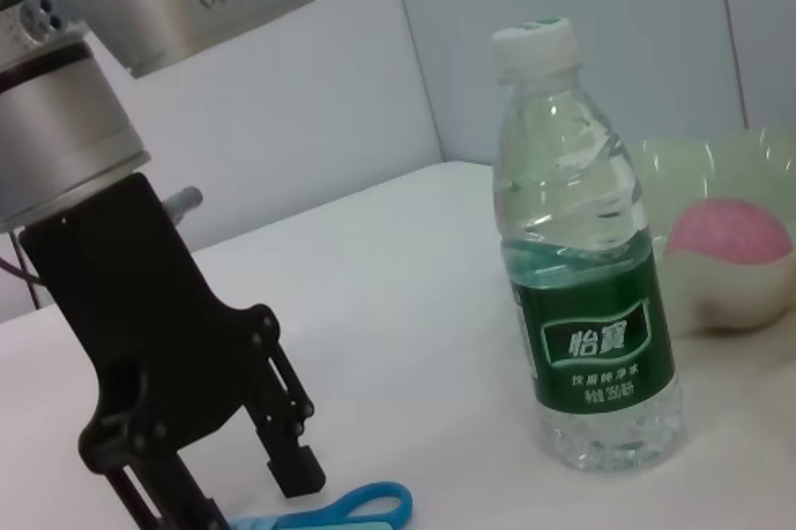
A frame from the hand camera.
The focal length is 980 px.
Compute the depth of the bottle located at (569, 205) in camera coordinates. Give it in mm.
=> 365 millimeters
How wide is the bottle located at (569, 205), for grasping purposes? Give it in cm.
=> 5.7 centimeters
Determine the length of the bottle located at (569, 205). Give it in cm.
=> 17.8 centimeters
